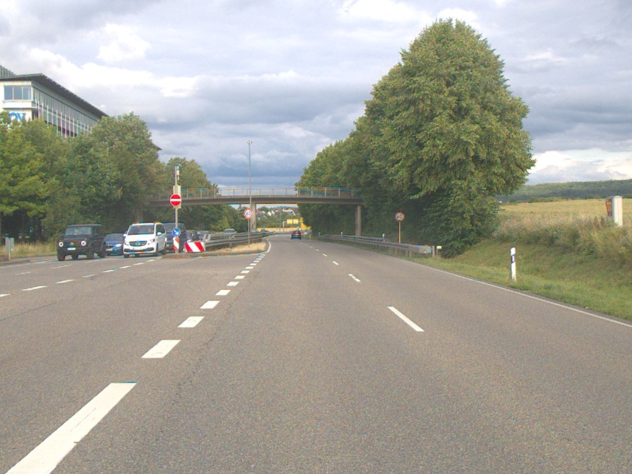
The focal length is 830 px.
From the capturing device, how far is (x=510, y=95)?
51.4 m

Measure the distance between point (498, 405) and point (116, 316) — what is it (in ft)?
29.1

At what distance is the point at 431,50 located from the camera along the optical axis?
4752 cm

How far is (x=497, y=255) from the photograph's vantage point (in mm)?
40083

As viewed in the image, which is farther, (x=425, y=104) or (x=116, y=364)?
(x=425, y=104)

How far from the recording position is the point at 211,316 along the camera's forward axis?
1455cm

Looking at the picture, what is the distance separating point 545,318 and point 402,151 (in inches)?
1321

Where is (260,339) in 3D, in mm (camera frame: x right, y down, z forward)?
(-770, 1347, 11419)

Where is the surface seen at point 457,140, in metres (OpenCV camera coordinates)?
(7.90, -5.15, 46.28)

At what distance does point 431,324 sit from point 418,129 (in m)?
35.4

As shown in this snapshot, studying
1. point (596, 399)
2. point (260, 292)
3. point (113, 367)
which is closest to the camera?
point (596, 399)

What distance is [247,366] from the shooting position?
934 cm

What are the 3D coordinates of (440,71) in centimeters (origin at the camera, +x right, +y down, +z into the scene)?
(711, -896, 4719)

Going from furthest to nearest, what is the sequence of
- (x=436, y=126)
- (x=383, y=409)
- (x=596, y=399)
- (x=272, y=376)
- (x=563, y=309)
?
(x=436, y=126) → (x=563, y=309) → (x=272, y=376) → (x=596, y=399) → (x=383, y=409)

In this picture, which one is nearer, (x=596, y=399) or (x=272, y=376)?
(x=596, y=399)

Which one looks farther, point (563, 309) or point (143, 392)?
point (563, 309)

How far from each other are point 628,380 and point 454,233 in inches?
1554

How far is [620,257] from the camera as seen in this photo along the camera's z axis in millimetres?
26405

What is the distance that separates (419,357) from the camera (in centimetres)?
1005

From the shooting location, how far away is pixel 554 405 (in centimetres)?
735

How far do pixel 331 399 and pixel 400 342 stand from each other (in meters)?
3.99

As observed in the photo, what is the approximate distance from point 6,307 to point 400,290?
31.7 ft

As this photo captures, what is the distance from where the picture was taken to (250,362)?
31.2 ft
